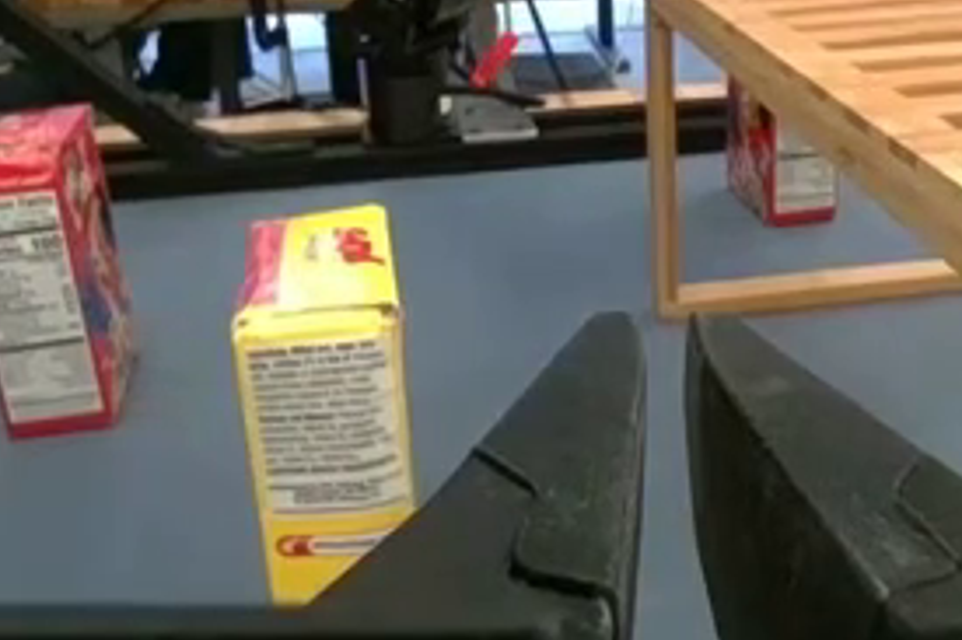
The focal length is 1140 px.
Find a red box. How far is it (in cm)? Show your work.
Pixel: (33, 208)
Edge pixels: (15, 117), (76, 429)
Size in pixels = sqrt((76 - 15)^2 + (429 - 117)^2) = 318 px
Real size ≈ 13.1 cm
Depth = focal length * real size / size in pixels = 1140 * 13.1 / 318 = 47.0 cm
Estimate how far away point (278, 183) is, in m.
0.764
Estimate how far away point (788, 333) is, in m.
0.540
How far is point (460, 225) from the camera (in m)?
0.681
